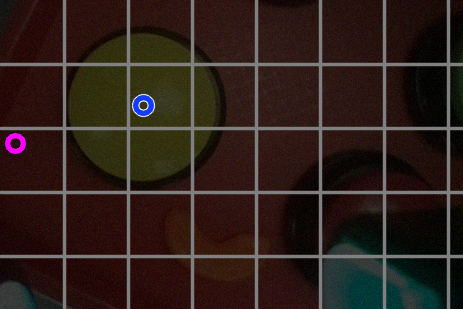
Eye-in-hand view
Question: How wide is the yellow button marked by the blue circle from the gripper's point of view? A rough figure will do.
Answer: 8 cm

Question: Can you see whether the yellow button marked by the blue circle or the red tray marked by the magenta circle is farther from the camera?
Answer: The red tray

